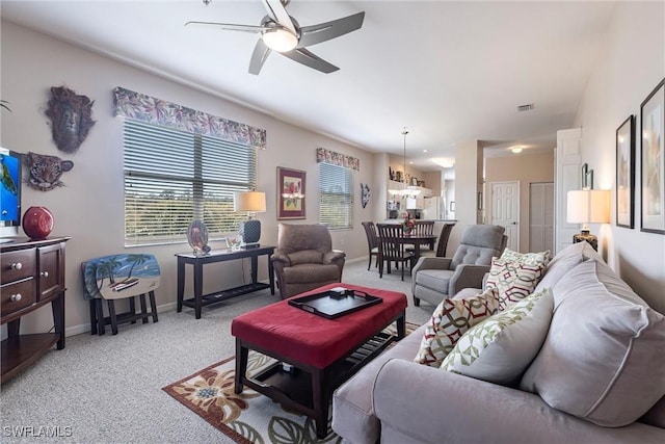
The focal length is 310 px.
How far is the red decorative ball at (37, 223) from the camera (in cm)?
222.5
